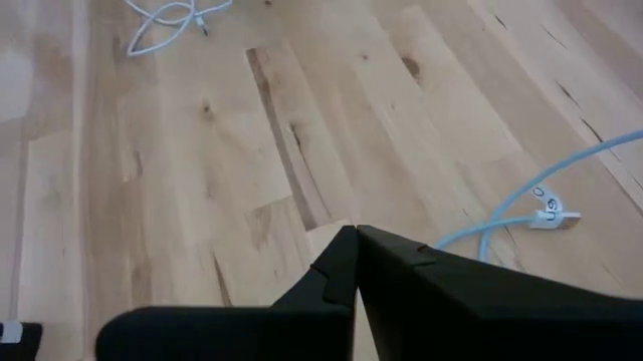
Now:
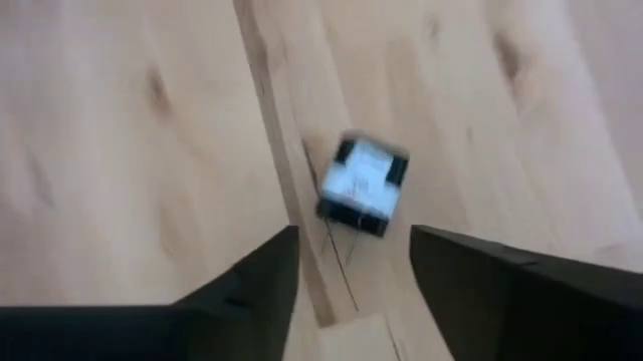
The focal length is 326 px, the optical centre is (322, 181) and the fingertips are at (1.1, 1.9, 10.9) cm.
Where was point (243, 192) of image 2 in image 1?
[256, 157]
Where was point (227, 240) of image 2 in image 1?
[246, 185]
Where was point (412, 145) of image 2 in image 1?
[357, 120]
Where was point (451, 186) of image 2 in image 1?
[385, 138]
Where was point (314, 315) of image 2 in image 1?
[302, 223]
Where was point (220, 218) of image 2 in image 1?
[242, 174]
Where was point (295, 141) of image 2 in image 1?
[286, 125]
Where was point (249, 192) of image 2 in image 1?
[260, 157]
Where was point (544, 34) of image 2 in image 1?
[432, 51]
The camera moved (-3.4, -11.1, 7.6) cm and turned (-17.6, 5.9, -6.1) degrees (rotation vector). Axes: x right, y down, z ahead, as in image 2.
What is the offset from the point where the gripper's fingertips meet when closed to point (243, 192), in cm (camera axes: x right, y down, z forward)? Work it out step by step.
In image 1: (256, 157)
Lens distortion: small
Corrected for the turn = (256, 157) rotated by (17.6, -5.9, 6.1) degrees = (222, 39)
Parallax in y = 39 − 192 = -153 px
Pixels from centre = 39 − 181 = -142 px
Depth = (focal length × move down − pixels from centre × move ahead) ÷ parallax = (326 × (-11.1) − (-142) × 7.6) ÷ (-153) = (-3618.6 − (-1079.2)) ÷ (-153) = -2539.4 ÷ (-153) = 16.6 cm
Right of the camera = (x − centre x) × depth ÷ focal length = (243 − 322) × 16.6 ÷ 326 = -4.0 cm
Down from the camera = (y − centre y) × depth ÷ focal length = (192 − 181) × 16.6 ÷ 326 = 0.6 cm
From the fingertips = (right, down, depth) − fingertips = (-4.0, 0.6, 16.6) − (1.1, 1.9, 10.9) = (-5.1, -1.3, 5.7) cm
Between the fingers? no
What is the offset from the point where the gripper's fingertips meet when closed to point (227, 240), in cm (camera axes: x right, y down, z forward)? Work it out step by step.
In image 1: (246, 185)
Lens distortion: small
Corrected for the turn = (246, 185) rotated by (17.6, -5.9, 6.1) degrees = (210, 70)
Parallax in y = 70 − 240 = -170 px
Pixels from centre = 70 − 181 = -111 px
Depth = (focal length × move down − pixels from centre × move ahead) ÷ parallax = (326 × (-11.1) − (-111) × 7.6) ÷ (-170) = (-3618.6 − (-843.6)) ÷ (-170) = -2775 ÷ (-170) = 16.3 cm
Right of the camera = (x − centre x) × depth ÷ focal length = (227 − 322) × 16.3 ÷ 326 = -4.8 cm
Down from the camera = (y − centre y) × depth ÷ focal length = (240 − 181) × 16.3 ÷ 326 = 3.0 cm
From the fingertips = (right, down, depth) − fingertips = (-4.8, 3.0, 16.3) − (1.1, 1.9, 10.9) = (-5.9, 1.1, 5.4) cm
Between the fingers? no
